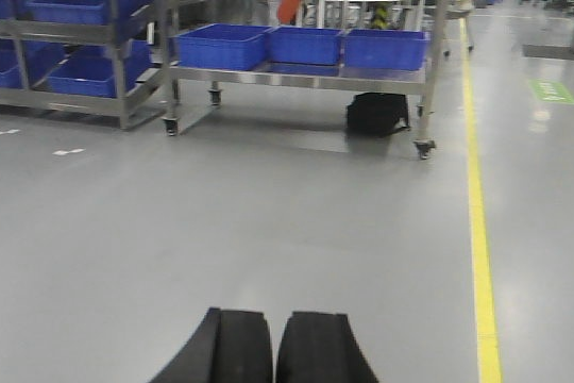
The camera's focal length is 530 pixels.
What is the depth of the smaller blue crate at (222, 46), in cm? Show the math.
True span: about 50.1 cm
Endpoints: (178, 43), (266, 49)
Span in pixels = sqrt((266 - 178)^2 + (49 - 43)^2) = 88 px
Distance = focal length * true span / span in pixels = 530 * 50.1 / 88 = 301.7 cm
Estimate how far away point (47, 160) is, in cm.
266.9
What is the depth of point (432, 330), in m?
1.532
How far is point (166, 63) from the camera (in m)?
2.842
